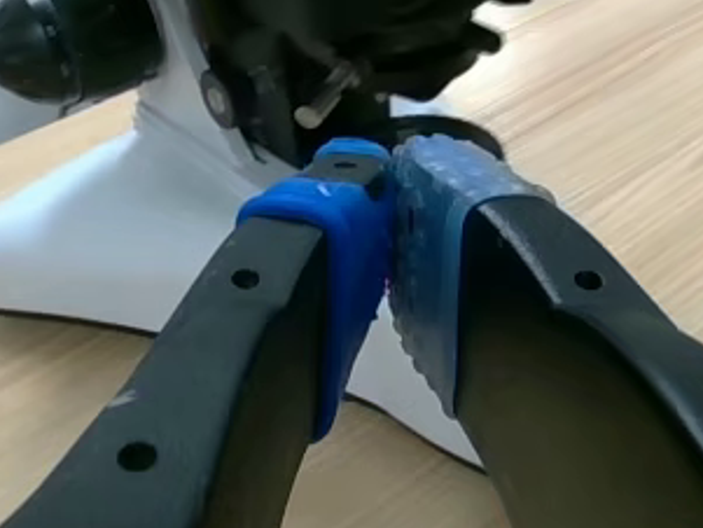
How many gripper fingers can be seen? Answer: Two fingers
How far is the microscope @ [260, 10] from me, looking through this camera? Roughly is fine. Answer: 208 millimetres
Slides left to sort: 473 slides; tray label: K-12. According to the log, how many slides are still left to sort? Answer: There are 473 slides left to sort.
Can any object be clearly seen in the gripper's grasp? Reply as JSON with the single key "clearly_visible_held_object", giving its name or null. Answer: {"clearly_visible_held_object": null}
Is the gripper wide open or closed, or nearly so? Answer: Closed or nearly closed
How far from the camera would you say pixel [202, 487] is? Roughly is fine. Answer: 66 millimetres
